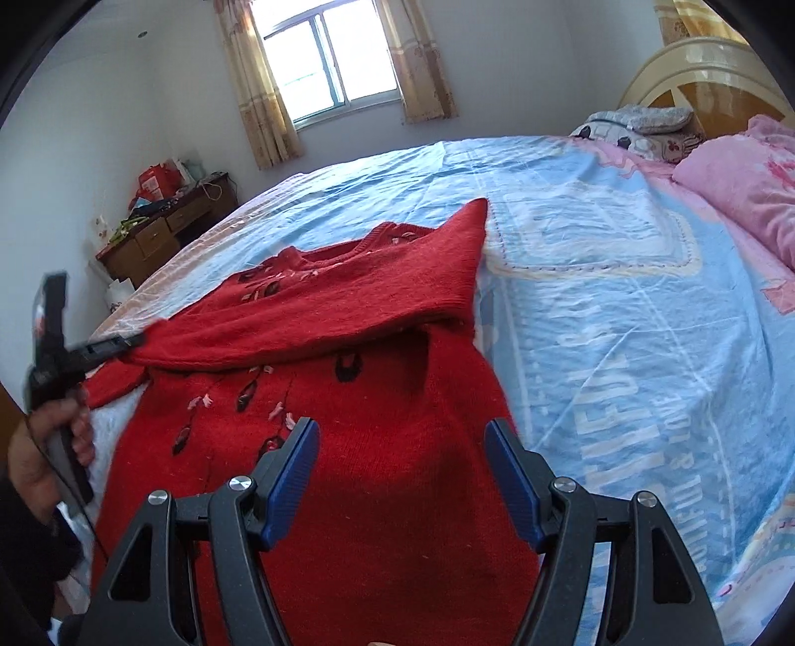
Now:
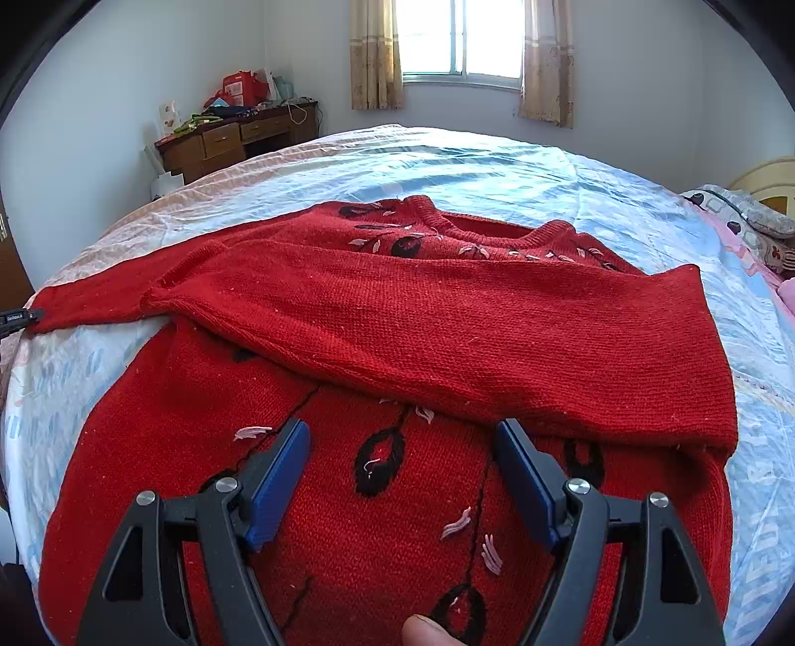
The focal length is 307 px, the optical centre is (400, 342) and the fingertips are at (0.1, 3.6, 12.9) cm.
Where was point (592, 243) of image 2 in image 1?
[406, 228]
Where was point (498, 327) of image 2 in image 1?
[306, 313]
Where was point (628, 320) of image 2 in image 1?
[397, 271]
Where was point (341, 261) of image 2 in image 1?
[234, 312]
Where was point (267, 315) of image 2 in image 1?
[194, 351]
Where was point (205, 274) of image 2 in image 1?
[160, 342]
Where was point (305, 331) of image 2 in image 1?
[212, 351]
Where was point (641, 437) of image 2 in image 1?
[371, 332]
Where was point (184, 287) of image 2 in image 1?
[149, 353]
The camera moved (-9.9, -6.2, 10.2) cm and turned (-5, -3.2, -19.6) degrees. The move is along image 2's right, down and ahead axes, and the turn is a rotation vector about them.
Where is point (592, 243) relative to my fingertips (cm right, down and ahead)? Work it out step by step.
Match in image 1: (406, 228)
Lens distortion: too large to triangulate
Depth by eye ~ 22.5 cm
Right of the camera ~ 17.3 cm
Down from the camera ~ -8.9 cm
Offset = (right, down, depth) - fingertips = (17.3, -8.9, 22.5) - (0.1, 3.6, 12.9) = (17.2, -12.5, 9.6) cm
Is that point where the fingertips would close? no
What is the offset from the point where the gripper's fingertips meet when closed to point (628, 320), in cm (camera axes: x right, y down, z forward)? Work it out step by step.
Match in image 1: (397, 271)
Lens distortion: too large to triangulate
Depth by eye ~ 14.2 cm
Right of the camera ~ 13.4 cm
Down from the camera ~ -1.3 cm
Offset = (right, down, depth) - fingertips = (13.4, -1.3, 14.2) - (0.1, 3.6, 12.9) = (13.3, -4.9, 1.3) cm
Is that point where the fingertips would close? no
